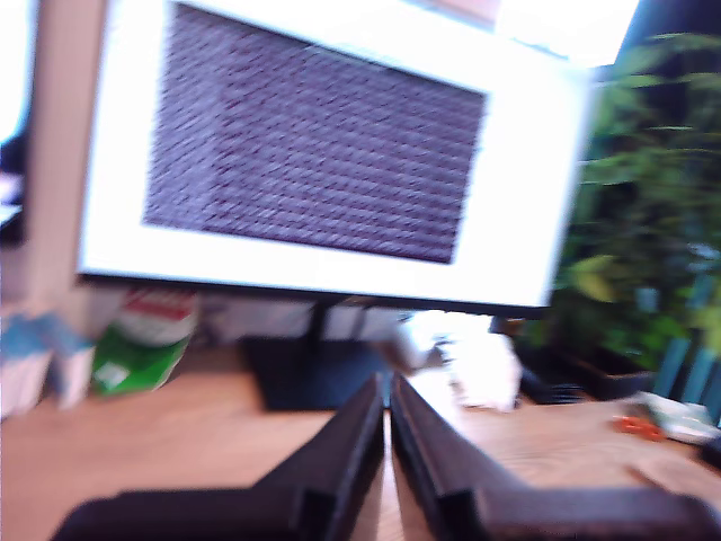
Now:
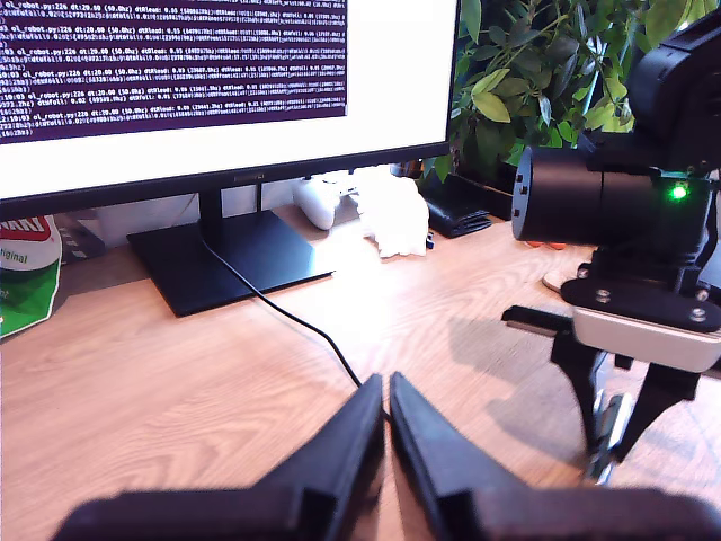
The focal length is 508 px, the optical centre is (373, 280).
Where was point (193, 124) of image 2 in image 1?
[324, 247]
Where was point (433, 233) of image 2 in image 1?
[521, 394]
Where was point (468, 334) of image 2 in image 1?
hidden
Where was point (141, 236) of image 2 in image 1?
[253, 338]
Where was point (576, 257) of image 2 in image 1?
[672, 452]
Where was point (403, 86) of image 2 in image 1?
[510, 251]
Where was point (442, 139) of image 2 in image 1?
[543, 304]
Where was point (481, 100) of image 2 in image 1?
[585, 279]
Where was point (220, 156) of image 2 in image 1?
[340, 277]
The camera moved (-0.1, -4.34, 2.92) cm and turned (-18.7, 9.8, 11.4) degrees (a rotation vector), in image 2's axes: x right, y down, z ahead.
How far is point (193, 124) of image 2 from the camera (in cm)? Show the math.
In image 1: (324, 247)
Lens distortion: small
With the camera's turn undone = (324, 247) rotated by (18.7, -9.8, -11.4) degrees = (202, 88)
Shift in y = 88 − 124 = -36 px
Pixels from centre = 88 − 280 = -192 px
Depth = (focal length × move down − pixels from centre × move ahead) / shift = (508 × (-4.34) − (-192) × 2.92) / (-36) = (-2204.72 − (-560.64)) / (-36) = -1644.08 / (-36) = 45.7 cm
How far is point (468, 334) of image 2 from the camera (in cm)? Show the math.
In image 1: hidden, so can't triangulate
Depth ≈ 51.7 cm
